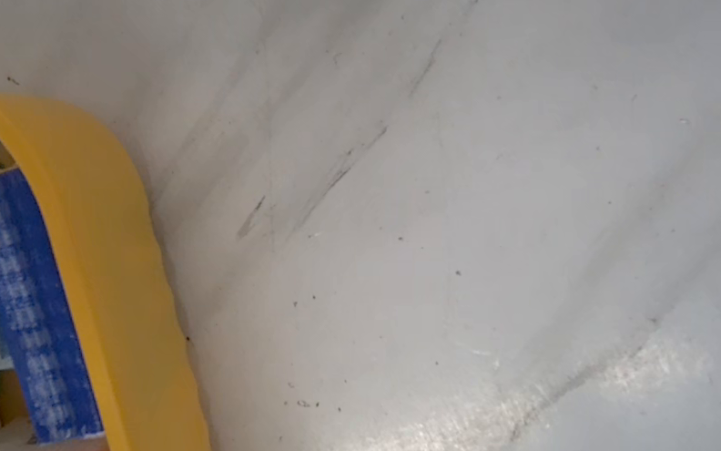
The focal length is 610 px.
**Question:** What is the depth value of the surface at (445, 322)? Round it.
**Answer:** 20 cm

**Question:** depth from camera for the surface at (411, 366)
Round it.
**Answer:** 20 cm

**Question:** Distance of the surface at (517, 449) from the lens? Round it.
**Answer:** 20 cm

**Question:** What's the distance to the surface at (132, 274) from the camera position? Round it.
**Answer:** 18 cm

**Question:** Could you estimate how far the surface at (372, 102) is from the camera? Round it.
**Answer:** 19 cm

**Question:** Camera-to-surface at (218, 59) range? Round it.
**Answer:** 19 cm

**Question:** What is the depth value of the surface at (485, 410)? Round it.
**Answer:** 20 cm

